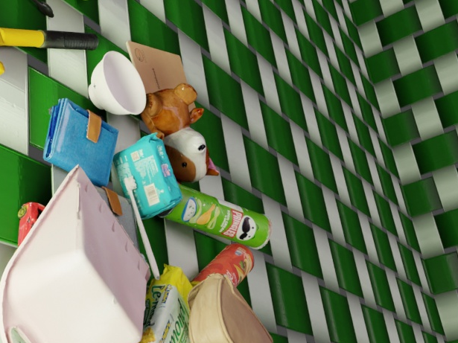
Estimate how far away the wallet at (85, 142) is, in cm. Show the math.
Edges: (48, 126), (113, 156)
Real size ≈ 11.3 cm
Apparent size = √((113 − 48)² + (156 − 126)²) = 72 px
Focal length ≈ 680 px
Depth = focal length × real size / apparent size = 680 × 11.3 / 72 = 106.7 cm
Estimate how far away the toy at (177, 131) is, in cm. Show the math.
Edges: (164, 88), (194, 182)
Real size ≈ 18.6 cm
Apparent size = √((194 − 164)² + (182 − 88)²) = 99 px
Depth = focal length × real size / apparent size = 680 × 18.6 / 99 = 127.8 cm
